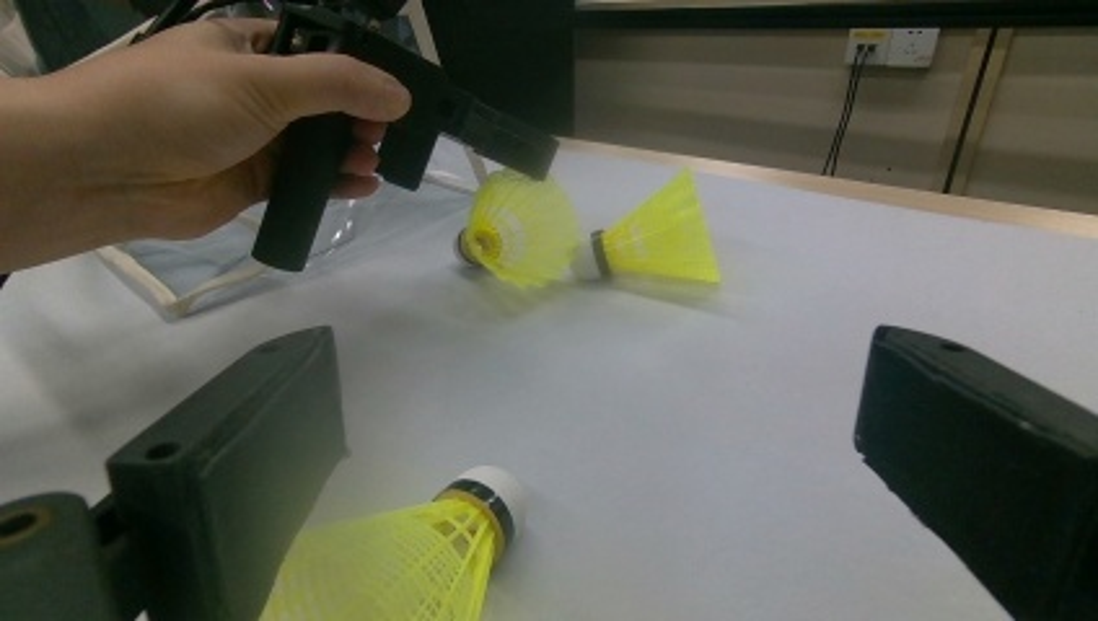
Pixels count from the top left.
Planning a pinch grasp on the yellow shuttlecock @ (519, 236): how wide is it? Roughly 2.3 in.
